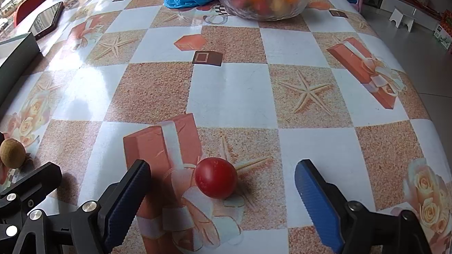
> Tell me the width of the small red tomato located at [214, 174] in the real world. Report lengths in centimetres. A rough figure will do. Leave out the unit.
2
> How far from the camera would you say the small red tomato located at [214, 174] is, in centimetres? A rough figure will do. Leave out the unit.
10
